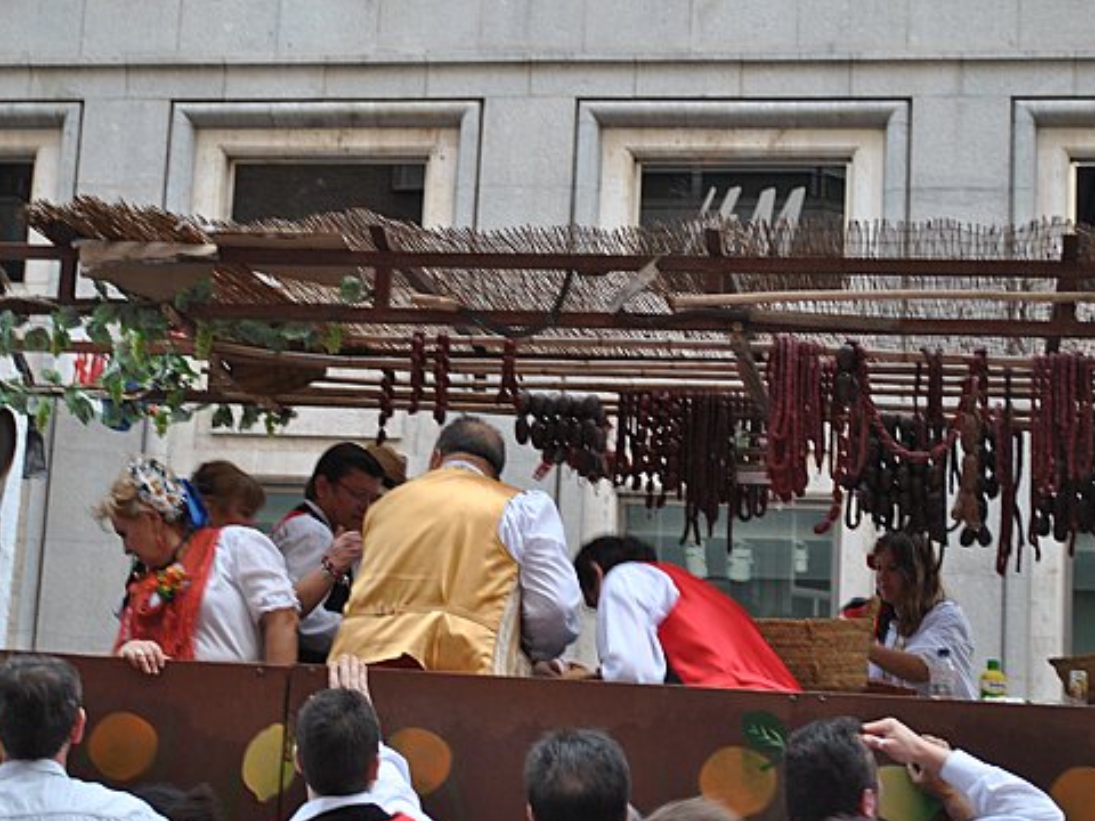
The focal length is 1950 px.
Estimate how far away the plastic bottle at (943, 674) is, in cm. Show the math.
Opposite edges: (947, 649), (943, 698)
Physical size ≈ 19.6 cm
Apparent size = √((947 − 943)² + (698 − 649)²) = 49 px
Depth = focal length × physical size ÷ apparent size = 1950 × 19.6 ÷ 49 = 780.0 cm
